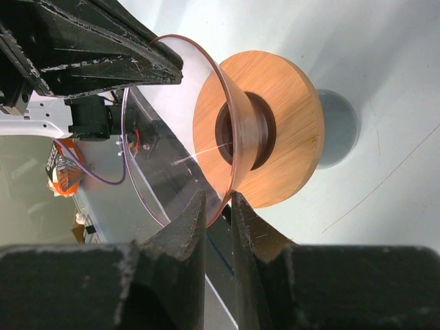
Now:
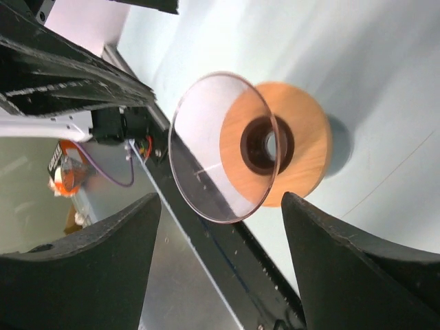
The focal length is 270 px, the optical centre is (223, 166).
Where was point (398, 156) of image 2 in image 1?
[417, 136]
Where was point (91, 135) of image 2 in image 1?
[71, 133]
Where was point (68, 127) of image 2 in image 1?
[44, 125]
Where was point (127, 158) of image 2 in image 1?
[119, 153]
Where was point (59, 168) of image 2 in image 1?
[55, 167]
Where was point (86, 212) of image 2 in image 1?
[87, 212]
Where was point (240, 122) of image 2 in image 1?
[213, 105]
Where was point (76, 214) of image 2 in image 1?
[77, 214]
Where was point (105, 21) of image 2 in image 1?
hidden
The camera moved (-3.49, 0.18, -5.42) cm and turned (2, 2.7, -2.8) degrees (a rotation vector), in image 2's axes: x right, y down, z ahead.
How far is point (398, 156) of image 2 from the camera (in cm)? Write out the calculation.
Same point in image 1: (417, 136)
Lens distortion: small
Without the rotation = (417, 136) rotated by (-2, -2.7, 2.8) degrees = (399, 155)
Shift in x = 399 - 398 = 1 px, too small to triangulate
Estimated depth ~ 30.9 cm
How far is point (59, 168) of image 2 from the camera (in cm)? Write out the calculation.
Same point in image 1: (55, 167)
Lens distortion: small
Without the rotation = (55, 167) rotated by (-2, -2.7, 2.8) degrees = (37, 168)
Shift in x = 37 - 59 = -22 px
Pixels from centre = 37 - 223 = -186 px
Depth = (focal length * move right - pixels from centre * move ahead) / shift = (270 * (-3.49) - (-186) * (-5.42)) / (-22) = (-942.3 - 1008.12) / (-22) = -1950.42 / (-22) = 88.7 cm
